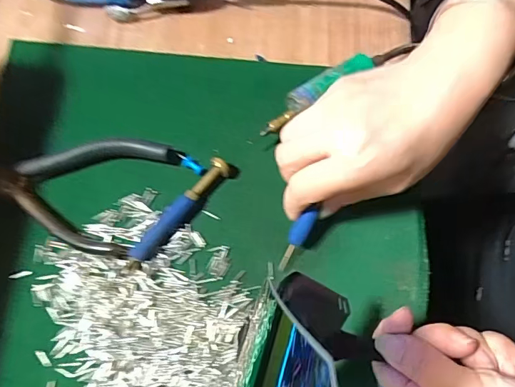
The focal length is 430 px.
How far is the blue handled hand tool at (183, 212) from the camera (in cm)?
28.6
